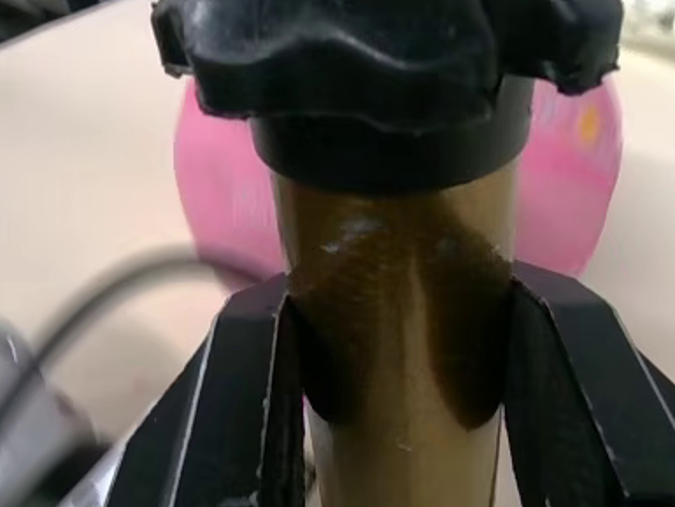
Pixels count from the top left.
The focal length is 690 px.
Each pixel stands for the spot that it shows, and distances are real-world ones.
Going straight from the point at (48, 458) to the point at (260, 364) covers 14 centimeters.
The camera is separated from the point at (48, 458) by 19 centimeters.
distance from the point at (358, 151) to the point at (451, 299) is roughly 2 centimeters
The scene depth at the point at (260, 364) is 7 centimeters.
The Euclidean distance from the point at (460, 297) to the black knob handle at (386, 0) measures 3 centimeters.
